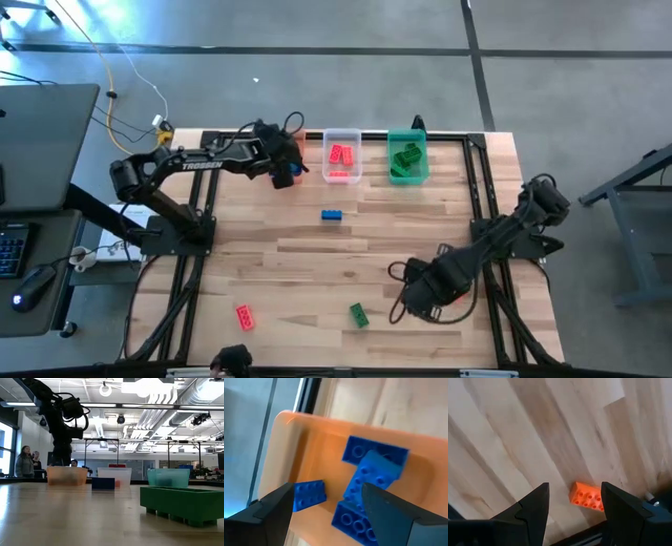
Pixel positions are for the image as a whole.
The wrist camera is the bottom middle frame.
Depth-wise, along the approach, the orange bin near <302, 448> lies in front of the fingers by 13.6 cm.
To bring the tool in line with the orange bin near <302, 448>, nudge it left.
